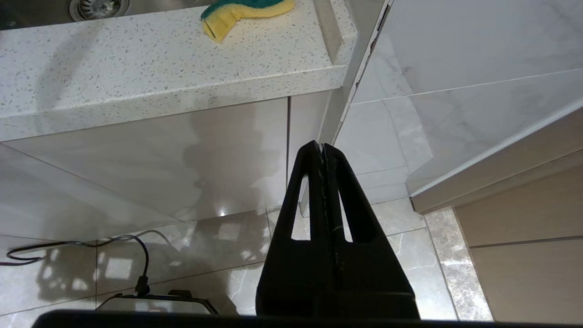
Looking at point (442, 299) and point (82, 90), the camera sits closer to point (82, 90).
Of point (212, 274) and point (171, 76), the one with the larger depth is point (212, 274).
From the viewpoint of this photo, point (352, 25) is 249mm away.
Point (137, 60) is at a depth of 271mm.
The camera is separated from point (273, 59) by 267mm.
